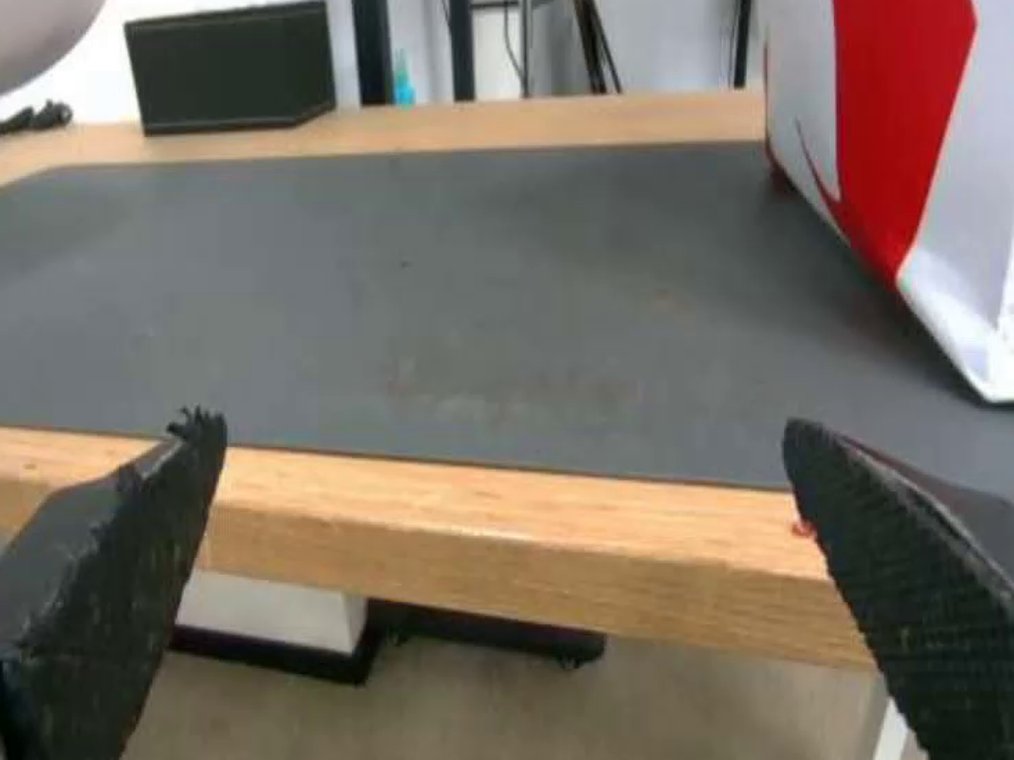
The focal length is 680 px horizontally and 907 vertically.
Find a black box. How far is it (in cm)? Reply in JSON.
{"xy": [223, 71], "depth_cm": 74.7}
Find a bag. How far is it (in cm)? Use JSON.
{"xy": [944, 67], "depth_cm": 21.3}
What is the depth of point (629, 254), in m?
0.371
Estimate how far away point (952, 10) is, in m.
0.208
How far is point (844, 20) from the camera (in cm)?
26.0
